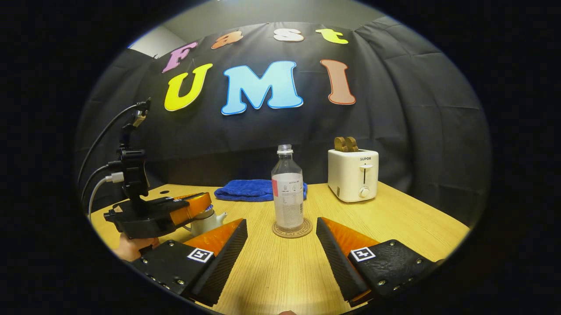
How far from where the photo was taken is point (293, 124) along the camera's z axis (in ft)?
1.90

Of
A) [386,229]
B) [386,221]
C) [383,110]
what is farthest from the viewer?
[383,110]

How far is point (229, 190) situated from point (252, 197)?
93mm

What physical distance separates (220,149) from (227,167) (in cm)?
10.2

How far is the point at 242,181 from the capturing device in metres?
0.60

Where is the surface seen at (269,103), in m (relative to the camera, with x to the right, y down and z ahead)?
(-0.051, -0.293, 0.571)

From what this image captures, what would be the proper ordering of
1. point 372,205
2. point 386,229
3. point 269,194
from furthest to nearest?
point 269,194 → point 372,205 → point 386,229

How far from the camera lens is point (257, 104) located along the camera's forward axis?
571mm

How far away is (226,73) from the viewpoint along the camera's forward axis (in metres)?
0.56

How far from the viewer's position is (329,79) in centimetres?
55.8

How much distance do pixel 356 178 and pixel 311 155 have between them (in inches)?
10.82

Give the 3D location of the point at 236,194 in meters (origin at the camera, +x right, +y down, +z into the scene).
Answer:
(-0.157, 0.135, 0.461)

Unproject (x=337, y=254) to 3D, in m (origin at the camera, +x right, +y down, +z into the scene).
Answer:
(0.039, 0.074, 0.070)

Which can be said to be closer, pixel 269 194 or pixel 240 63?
pixel 269 194

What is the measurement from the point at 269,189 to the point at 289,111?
14.94 inches

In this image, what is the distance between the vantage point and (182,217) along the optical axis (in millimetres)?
170

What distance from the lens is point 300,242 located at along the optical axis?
0.736ft

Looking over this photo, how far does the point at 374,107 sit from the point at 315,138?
0.39 m

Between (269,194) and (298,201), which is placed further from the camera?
(269,194)

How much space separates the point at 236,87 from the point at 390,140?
829 millimetres

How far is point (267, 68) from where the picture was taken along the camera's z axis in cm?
56.0

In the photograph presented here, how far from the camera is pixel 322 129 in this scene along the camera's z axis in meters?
0.58

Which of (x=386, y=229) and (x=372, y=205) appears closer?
(x=386, y=229)
